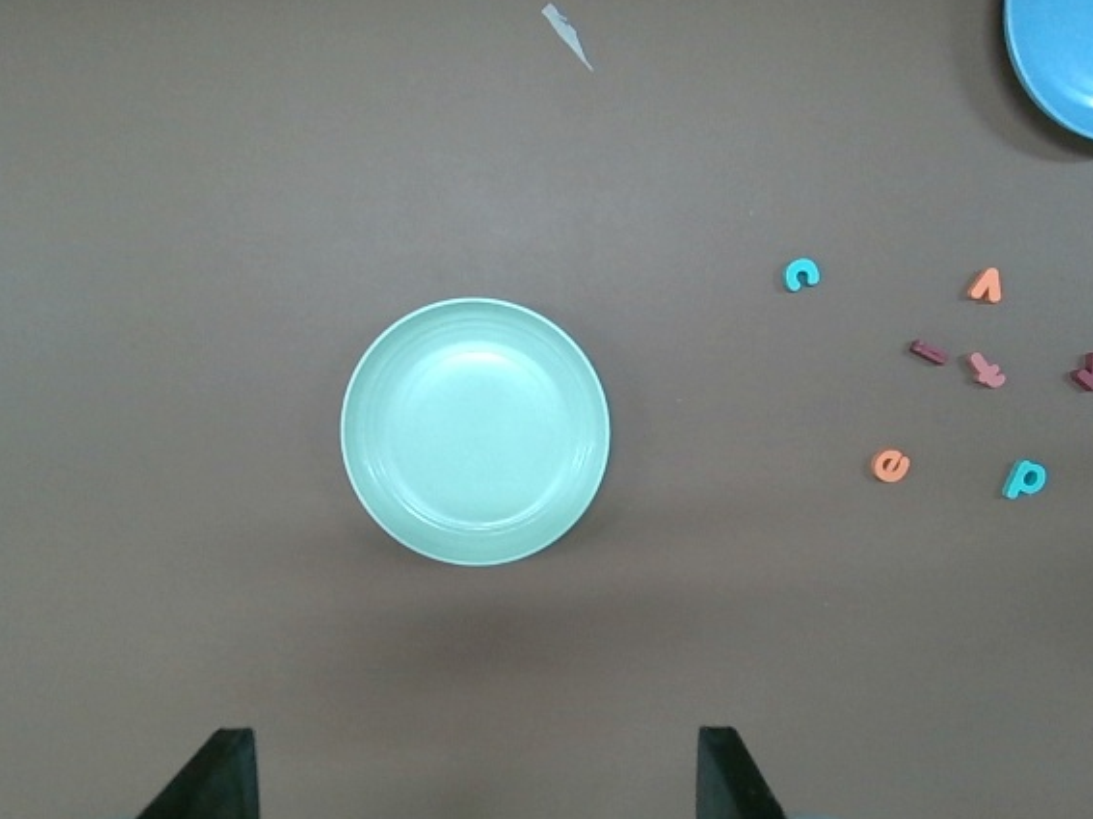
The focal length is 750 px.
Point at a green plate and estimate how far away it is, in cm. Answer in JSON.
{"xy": [475, 419], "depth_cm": 56.6}
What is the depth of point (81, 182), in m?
0.543
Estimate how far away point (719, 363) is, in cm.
56.7
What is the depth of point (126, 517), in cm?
58.0
